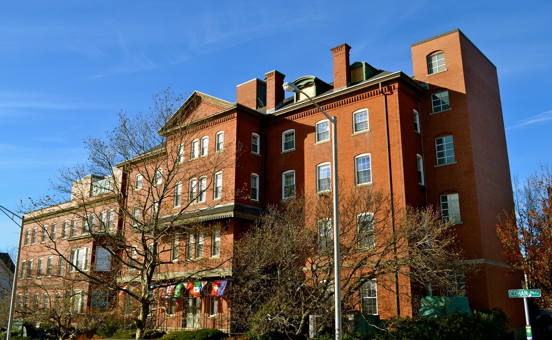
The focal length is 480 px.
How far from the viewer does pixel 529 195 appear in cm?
4003

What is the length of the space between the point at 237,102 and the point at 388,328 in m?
20.7

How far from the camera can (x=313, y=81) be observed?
3422 centimetres

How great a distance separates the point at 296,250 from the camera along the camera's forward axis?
2300 centimetres

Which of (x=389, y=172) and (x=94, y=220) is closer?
(x=389, y=172)

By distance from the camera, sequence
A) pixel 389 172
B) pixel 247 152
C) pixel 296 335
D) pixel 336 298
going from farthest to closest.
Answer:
1. pixel 247 152
2. pixel 389 172
3. pixel 296 335
4. pixel 336 298

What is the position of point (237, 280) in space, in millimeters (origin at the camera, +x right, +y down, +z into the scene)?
(-2277, 6445, 28328)

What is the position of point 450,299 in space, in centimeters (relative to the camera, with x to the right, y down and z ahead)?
(879, 649, 2434)

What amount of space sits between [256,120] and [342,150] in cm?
748

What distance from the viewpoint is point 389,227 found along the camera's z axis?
80.9 ft

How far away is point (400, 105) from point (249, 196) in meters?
11.2

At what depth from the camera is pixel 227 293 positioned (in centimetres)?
2855

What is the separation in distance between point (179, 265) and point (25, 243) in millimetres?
34423

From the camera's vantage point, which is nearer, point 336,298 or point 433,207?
point 336,298

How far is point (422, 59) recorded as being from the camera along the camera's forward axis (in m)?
32.2

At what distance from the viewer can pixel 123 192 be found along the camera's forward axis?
40750mm

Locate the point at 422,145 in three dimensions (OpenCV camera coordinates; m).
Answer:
(9.34, -1.54, 30.77)

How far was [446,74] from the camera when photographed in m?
30.9

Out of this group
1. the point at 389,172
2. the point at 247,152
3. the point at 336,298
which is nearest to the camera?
the point at 336,298

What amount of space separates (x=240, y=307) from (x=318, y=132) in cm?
1283

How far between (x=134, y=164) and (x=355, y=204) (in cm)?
1198

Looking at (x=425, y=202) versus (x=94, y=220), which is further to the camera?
(x=94, y=220)

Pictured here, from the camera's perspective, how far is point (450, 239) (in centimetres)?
2416
